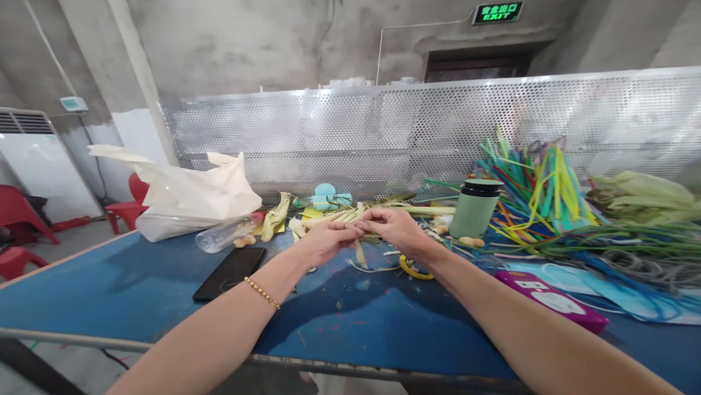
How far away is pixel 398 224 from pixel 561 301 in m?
0.236

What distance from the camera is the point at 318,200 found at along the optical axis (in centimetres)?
68.1

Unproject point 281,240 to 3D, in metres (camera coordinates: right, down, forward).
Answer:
(-0.180, 0.145, 0.474)

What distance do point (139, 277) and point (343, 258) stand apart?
1.295 ft

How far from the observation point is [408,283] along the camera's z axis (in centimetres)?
35.0

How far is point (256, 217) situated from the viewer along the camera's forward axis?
535mm

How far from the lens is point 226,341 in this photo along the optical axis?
18.1cm

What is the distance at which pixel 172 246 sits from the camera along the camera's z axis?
16.01 inches

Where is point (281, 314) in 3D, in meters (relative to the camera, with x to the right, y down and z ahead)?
(-0.096, 0.216, 0.250)

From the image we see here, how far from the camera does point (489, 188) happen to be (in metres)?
0.490

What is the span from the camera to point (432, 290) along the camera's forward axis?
0.337 metres

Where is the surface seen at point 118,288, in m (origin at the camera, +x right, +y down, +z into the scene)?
(-0.391, 0.204, 0.252)

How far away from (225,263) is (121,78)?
267.3 cm

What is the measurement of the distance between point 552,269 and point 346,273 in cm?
34.7

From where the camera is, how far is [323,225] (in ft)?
1.073

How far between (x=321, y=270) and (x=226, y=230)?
0.287 m

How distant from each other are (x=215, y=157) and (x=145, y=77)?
250.8 cm

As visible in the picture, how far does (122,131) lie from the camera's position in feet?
5.848
